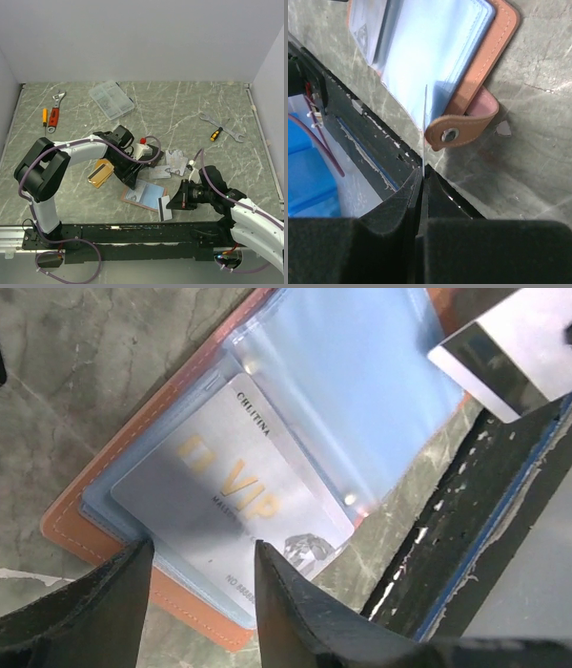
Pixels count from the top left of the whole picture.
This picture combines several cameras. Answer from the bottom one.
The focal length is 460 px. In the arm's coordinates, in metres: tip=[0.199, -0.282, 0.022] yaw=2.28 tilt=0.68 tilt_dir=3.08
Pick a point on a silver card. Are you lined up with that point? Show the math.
Silver card: pixel (521, 352)
Where the gripper would land if lowered straight down: (191, 540)
Offset right in the image ≈ 0.127 m
Offset up in the image ≈ 0.059 m
Image right, in the arm's axes = (cos(yaw), sin(yaw)) = (cos(2.28), sin(2.28)) = (-0.651, 0.759)
Image up, in the arm's axes = (-sin(yaw), cos(yaw)) = (-0.759, -0.651)
Move = offset right × image right + offset up × image up = 0.127 × (-0.651, 0.759) + 0.059 × (-0.759, -0.651) = (-0.127, 0.058) m
Target = tip + move = (0.199, -0.282) + (-0.127, 0.058) = (0.072, -0.224) m
Distance to move = √((-0.127)² + 0.058²) = 0.140 m
Lined up (within 0.02 m)? 0.140 ≥ 0.02, so no
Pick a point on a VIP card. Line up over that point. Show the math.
VIP card: pixel (237, 494)
Where the gripper would land if lowered straight down: (191, 540)
Offset right in the image ≈ 0.016 m
Offset up in the image ≈ 0.015 m
Image right, in the arm's axes = (cos(yaw), sin(yaw)) = (cos(2.28), sin(2.28)) = (-0.651, 0.759)
Image up, in the arm's axes = (-sin(yaw), cos(yaw)) = (-0.759, -0.651)
Move = offset right × image right + offset up × image up = 0.016 × (-0.651, 0.759) + 0.015 × (-0.759, -0.651) = (-0.022, 0.002) m
Target = tip + move = (0.199, -0.282) + (-0.022, 0.002) = (0.177, -0.280) m
Distance to move = √((-0.022)² + 0.002²) = 0.022 m
Lined up before the move (within 0.02 m)? 0.022 ≥ 0.02, so no
